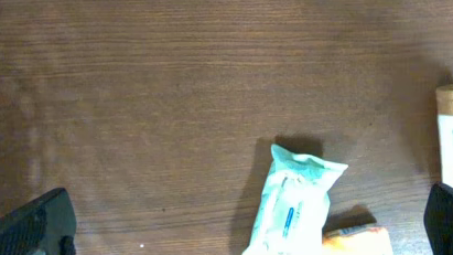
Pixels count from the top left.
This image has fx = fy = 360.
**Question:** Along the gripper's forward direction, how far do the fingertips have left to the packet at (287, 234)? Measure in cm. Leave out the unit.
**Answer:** 17.5

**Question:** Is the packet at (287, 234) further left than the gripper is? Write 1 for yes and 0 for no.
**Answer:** 0

